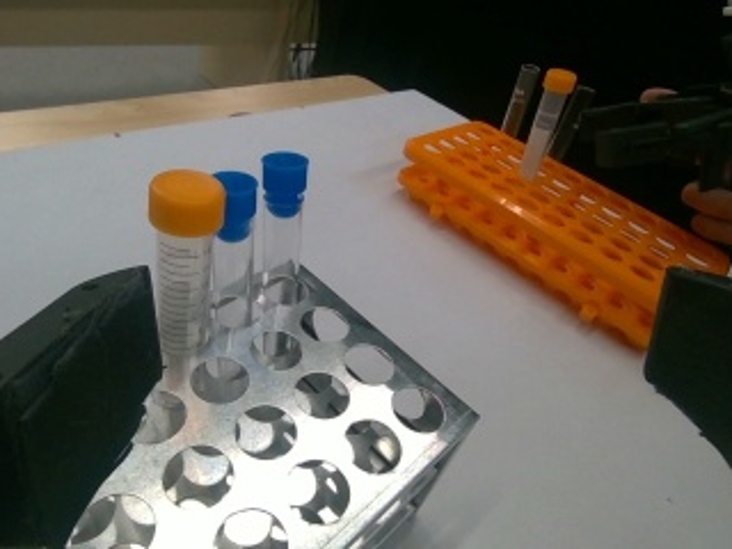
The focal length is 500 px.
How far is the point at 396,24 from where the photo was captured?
1400mm

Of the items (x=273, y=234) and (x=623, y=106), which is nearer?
(x=273, y=234)

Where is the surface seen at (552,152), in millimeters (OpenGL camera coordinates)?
(162, 107, -438)

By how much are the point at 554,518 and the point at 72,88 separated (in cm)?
209.9

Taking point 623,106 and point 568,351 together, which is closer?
point 568,351

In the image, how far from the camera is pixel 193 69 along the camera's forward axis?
211.3 cm

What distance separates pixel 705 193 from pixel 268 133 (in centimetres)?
35.5

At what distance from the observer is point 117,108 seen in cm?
47.6

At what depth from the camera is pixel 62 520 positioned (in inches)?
2.50

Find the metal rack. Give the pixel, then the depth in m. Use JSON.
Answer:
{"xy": [323, 401], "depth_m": 0.164}

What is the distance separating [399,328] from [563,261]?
146 millimetres

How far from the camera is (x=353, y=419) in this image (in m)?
0.161

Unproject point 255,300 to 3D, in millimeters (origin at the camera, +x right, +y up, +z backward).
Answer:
(-43, -10, -191)

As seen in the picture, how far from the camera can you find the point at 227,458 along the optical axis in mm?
140

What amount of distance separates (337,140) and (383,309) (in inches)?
9.21

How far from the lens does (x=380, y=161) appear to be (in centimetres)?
47.7

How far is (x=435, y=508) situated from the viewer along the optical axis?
0.225m

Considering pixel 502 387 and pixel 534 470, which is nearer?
pixel 534 470
